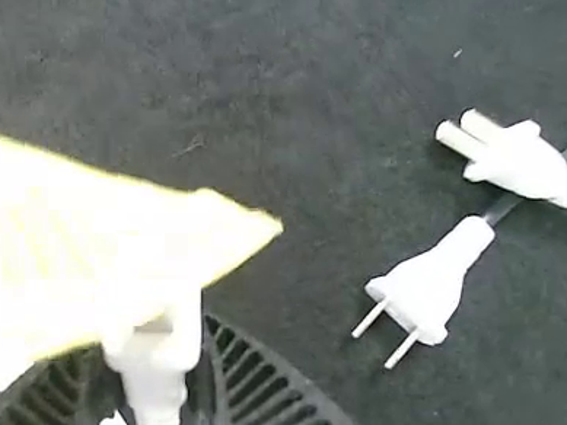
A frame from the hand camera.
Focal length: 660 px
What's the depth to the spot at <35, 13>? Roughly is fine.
18 cm
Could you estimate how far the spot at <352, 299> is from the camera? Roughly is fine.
20 cm
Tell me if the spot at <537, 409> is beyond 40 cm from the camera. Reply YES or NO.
NO
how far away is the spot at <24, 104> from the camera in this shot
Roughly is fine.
18 cm
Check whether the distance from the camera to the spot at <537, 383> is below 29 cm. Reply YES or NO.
YES
